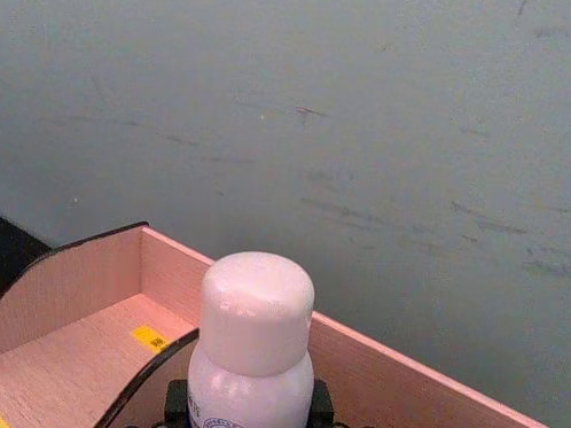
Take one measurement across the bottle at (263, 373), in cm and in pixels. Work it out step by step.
Actual size ≈ 3.9 cm
Endpoints: (188, 372), (313, 374)
Apparent size = √((313 − 188)² + (374 − 372)²) = 125 px
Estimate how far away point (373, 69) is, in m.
0.263
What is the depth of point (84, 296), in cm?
30.1
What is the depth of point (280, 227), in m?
0.343
